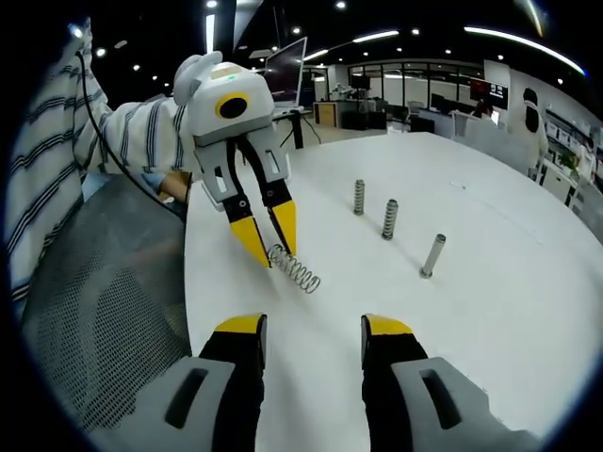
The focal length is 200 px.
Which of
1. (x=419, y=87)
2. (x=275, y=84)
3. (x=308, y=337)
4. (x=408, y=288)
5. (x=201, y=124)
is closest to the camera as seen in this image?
(x=201, y=124)

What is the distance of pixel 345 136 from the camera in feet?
12.172

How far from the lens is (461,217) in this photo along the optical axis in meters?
0.284

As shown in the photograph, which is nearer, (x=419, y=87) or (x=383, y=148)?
(x=383, y=148)

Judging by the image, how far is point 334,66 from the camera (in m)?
4.558

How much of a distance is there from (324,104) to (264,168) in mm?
5249

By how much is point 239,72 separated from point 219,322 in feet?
0.774

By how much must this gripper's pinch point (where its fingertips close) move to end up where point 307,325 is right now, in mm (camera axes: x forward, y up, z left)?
(53, -31, 6)

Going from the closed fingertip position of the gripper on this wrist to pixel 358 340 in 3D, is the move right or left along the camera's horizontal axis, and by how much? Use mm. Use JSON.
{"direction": "right", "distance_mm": 41}

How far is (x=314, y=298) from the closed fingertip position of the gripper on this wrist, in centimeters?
7.7

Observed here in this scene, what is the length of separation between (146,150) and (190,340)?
0.240 meters

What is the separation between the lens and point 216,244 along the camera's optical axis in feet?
0.939

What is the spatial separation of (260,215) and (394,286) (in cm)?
24.4

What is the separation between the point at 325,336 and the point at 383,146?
662mm

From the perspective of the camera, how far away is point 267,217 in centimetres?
33.0

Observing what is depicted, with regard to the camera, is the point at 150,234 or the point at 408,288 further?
the point at 150,234

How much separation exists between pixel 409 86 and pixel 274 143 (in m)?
5.996

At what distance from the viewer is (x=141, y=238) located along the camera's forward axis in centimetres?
22.8

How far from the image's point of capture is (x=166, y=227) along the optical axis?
11.55 inches

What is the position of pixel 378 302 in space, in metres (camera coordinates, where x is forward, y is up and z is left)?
(0.189, -0.076, -0.072)

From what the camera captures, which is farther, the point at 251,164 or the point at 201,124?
the point at 251,164

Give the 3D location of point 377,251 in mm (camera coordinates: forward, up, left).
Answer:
(247, -28, -88)

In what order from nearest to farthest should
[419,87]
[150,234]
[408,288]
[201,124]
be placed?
[201,124] → [408,288] → [150,234] → [419,87]

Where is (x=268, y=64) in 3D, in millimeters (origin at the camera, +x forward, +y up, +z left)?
(596, 681, 170)

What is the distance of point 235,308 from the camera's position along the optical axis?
0.647ft

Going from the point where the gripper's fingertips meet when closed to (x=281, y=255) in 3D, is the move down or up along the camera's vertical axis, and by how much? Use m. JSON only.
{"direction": "up", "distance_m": 0.040}

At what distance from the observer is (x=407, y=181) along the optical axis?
1.324ft
